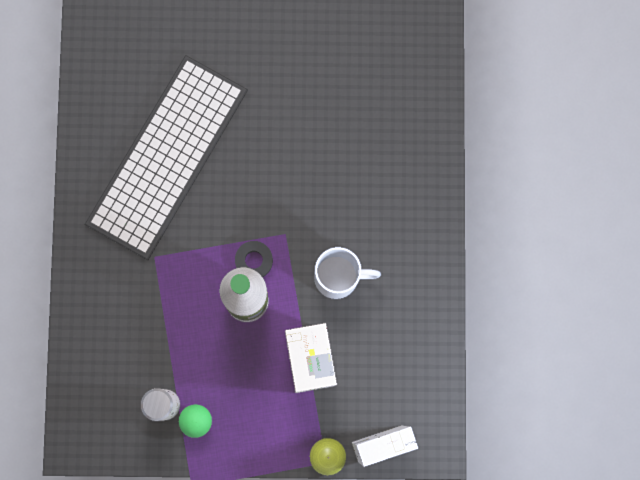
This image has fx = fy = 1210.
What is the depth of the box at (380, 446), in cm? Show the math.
Physical span ≈ 9.9 cm
Edge pixels: (356, 455), (413, 435)
Span in the image = √((413 − 356)² + (455 − 435)²) = 60 px
Depth = focal length × physical span / span in the image = 1210 × 9.9 / 60 = 199.7 cm
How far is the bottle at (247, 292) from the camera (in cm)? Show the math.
Physical span ≈ 7.1 cm
Edge pixels: (225, 304), (264, 284)
Span in the image = √((264 − 225)² + (304 − 284)²) = 44 px
Depth = focal length × physical span / span in the image = 1210 × 7.1 / 44 = 195.2 cm
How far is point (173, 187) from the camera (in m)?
2.162
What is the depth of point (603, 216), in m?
2.959
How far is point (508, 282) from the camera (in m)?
2.931
